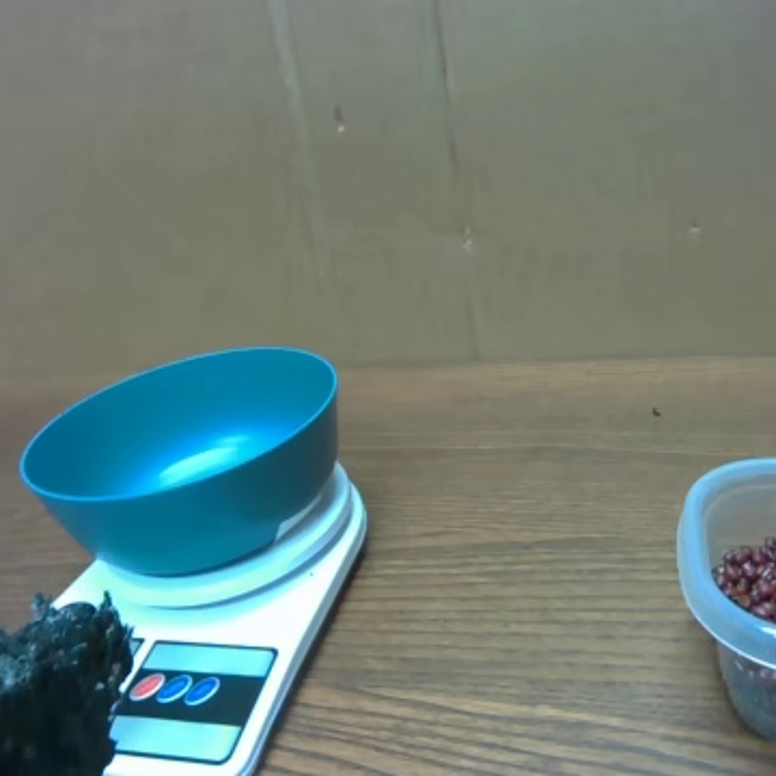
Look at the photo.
Would the part of the white scale at (227, 624) be in the half of this photo touching the neighbouring image if the neighbour went on the right?

No

Using clock directions with 12 straight ahead, is the white scale at (227, 624) nearer 3 o'clock or 9 o'clock for someone behind the camera facing the same way?

9 o'clock

